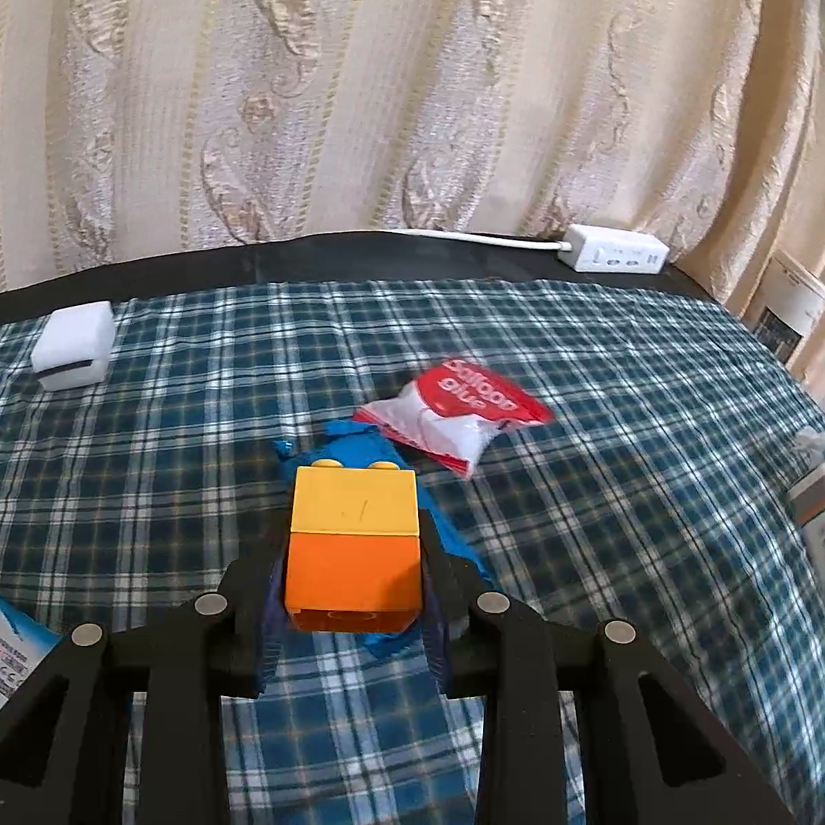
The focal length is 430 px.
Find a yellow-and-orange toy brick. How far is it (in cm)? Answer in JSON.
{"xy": [354, 573], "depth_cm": 9.5}
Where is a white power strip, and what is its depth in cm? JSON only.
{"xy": [596, 248], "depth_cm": 37.6}
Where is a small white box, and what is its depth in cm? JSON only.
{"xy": [70, 354], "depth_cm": 20.4}
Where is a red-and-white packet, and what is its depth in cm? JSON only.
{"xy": [458, 404], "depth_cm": 19.8}
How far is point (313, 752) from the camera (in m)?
0.106
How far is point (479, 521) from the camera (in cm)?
17.7
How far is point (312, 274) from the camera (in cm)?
31.9
